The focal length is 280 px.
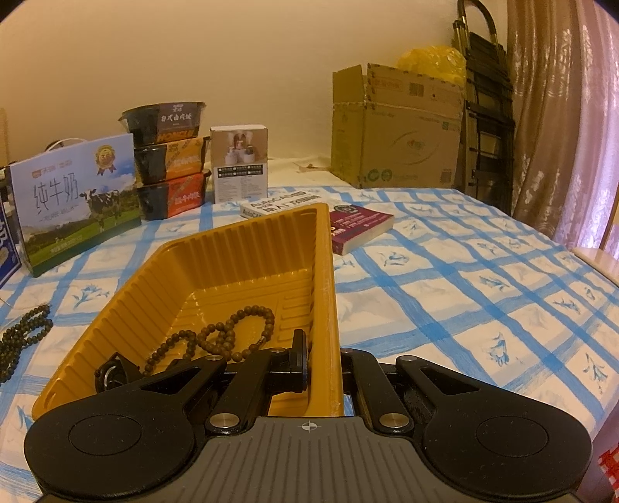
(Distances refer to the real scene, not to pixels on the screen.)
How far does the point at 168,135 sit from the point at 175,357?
1.673 ft

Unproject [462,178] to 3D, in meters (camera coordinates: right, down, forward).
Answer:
(0.815, -0.479, 1.342)

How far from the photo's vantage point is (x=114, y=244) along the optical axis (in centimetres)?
45.4

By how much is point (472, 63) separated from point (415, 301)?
158.7cm

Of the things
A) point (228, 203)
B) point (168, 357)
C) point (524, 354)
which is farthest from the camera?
point (228, 203)

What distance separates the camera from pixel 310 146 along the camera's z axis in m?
1.249

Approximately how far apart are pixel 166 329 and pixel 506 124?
6.335ft

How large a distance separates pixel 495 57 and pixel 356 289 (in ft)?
6.107

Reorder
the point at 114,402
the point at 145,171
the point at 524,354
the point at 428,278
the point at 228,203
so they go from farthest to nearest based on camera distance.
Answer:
the point at 228,203 > the point at 145,171 > the point at 428,278 > the point at 524,354 > the point at 114,402

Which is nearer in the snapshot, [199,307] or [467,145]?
[199,307]

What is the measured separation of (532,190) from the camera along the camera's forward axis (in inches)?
50.61

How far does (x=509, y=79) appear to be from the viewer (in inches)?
47.28

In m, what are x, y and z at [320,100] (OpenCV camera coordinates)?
(0.048, -0.756, 1.157)

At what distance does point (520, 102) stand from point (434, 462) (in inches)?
79.44

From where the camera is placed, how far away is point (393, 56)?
1115 mm

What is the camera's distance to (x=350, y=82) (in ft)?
2.576

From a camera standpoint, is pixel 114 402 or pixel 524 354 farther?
pixel 524 354

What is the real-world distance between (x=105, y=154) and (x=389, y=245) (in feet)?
1.826

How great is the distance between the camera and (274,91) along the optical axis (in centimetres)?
108.8

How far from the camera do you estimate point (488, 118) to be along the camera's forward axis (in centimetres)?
124.9

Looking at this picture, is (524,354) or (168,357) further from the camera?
(524,354)

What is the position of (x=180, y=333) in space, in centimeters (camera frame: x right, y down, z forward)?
(-11.4, 5.8, 23.4)

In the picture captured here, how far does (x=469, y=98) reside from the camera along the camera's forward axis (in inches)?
46.39
